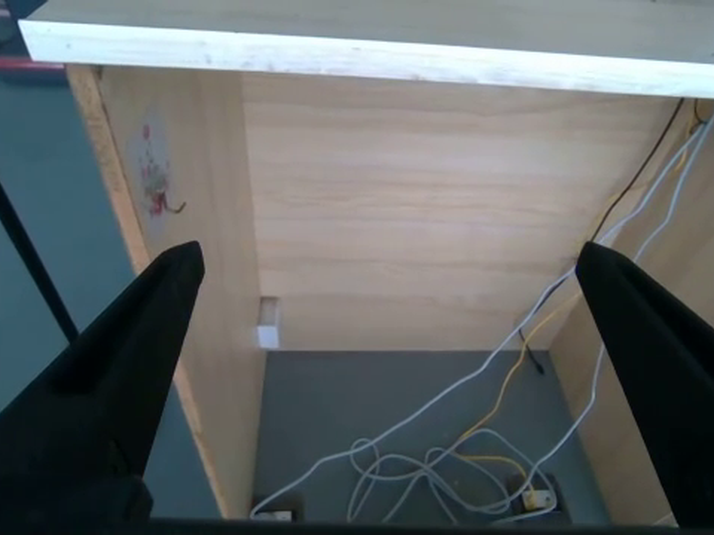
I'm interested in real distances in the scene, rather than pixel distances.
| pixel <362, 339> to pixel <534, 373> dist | 42.9 cm |
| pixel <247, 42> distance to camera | 21.8 cm |
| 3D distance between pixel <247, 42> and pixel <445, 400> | 104.1 cm |
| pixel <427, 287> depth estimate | 106.7 cm |
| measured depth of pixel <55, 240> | 146.2 cm |
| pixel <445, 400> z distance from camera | 114.3 cm |
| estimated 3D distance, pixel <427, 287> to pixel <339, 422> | 35.2 cm |
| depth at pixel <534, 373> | 120.9 cm |
